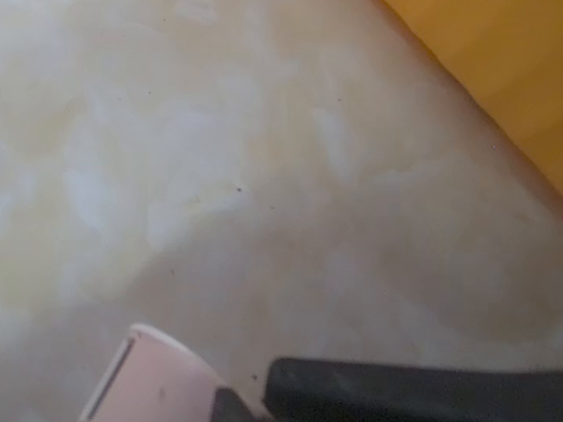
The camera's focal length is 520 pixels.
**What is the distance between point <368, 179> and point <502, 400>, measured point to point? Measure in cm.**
about 9.7 centimetres

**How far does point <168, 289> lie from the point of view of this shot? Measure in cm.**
about 14.5 centimetres

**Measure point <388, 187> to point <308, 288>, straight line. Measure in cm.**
about 4.4 centimetres

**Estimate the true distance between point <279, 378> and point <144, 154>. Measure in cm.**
about 7.6 centimetres

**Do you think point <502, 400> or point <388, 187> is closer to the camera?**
point <502, 400>

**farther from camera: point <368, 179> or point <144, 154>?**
point <368, 179>

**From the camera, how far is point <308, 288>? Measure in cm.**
about 16.4 centimetres

